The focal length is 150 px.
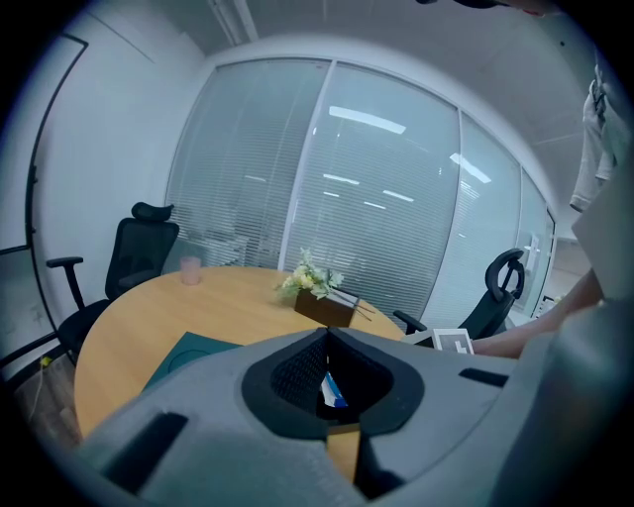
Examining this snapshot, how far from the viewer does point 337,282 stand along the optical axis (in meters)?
0.675

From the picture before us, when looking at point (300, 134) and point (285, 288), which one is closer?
point (285, 288)

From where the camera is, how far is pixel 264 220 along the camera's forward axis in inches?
34.39

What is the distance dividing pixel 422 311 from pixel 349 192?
1008 millimetres

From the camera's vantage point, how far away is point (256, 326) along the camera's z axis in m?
0.381

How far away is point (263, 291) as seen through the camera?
1.924 ft

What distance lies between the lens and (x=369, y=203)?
84.9 centimetres

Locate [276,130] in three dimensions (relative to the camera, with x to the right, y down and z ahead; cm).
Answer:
(-28.0, -79.4, 78.0)

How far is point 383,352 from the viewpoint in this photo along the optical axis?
69 mm

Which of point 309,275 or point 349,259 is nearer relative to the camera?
point 309,275

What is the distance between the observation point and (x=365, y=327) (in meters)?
0.499

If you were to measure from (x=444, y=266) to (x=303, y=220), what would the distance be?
40.62 inches

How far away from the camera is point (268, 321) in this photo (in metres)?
0.417

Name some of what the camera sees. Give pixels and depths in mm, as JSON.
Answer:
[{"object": "pink cup", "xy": [188, 269], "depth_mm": 443}]

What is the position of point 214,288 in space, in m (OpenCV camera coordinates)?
(-0.402, 0.133, 0.492)

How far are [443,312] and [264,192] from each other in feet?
5.188

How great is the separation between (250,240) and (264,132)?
2.356ft
